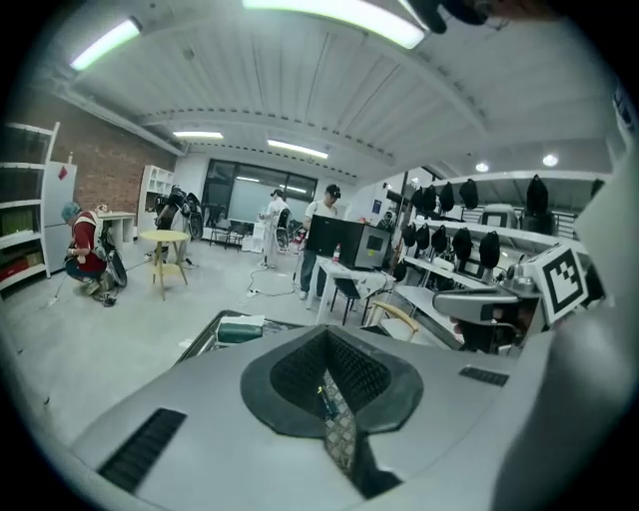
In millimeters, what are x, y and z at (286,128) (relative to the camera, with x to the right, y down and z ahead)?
(-639, -2193, 2142)

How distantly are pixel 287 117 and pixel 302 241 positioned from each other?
10.217 ft

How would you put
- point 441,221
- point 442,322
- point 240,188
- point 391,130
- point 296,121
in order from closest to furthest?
point 442,322
point 441,221
point 391,130
point 296,121
point 240,188

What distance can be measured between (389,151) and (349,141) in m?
0.815

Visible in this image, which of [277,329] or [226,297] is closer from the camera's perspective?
[277,329]

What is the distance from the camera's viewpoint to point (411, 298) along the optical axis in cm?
137.9

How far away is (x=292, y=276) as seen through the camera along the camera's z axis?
2.867 m

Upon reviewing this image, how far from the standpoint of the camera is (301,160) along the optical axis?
3943mm

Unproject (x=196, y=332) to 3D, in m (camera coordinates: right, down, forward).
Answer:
(-1.148, 0.722, 1.035)

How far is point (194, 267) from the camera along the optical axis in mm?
2156

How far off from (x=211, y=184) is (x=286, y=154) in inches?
97.20

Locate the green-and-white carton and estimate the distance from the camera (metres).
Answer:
(241, 330), 0.451 metres

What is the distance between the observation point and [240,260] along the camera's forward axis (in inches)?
119.99

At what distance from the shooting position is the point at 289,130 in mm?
2164

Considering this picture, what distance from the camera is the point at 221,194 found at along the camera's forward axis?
3890mm

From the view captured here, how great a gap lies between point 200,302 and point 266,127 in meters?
2.936

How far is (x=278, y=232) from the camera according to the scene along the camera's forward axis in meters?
2.651

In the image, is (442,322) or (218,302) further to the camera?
(218,302)
